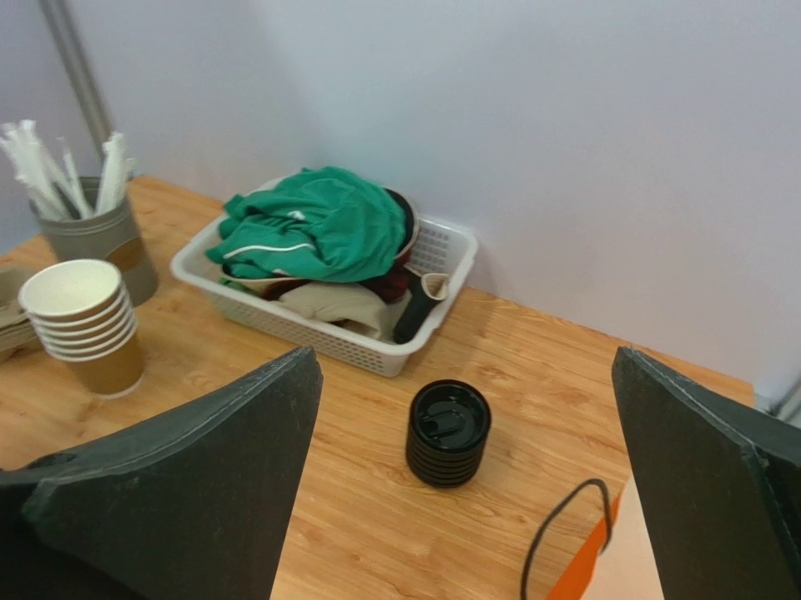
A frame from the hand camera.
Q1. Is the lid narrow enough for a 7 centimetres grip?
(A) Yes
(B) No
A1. B

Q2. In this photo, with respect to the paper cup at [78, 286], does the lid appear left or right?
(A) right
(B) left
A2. A

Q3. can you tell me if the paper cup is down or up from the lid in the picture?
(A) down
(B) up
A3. B

